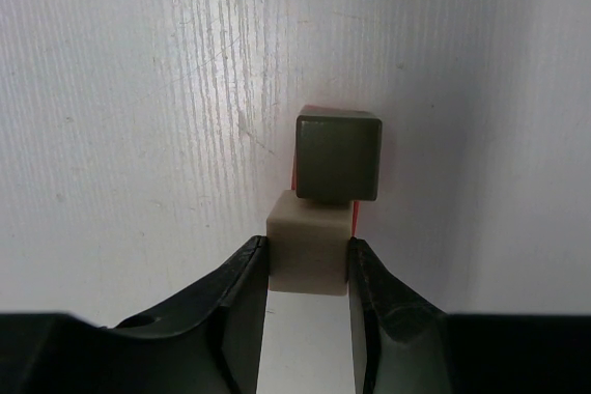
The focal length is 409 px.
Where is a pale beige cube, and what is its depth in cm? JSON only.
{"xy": [308, 249], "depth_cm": 14.4}
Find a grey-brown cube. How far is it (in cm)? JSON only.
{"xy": [338, 154], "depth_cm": 13.9}
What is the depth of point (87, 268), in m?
0.217
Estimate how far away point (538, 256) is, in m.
0.216
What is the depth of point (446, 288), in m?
0.222
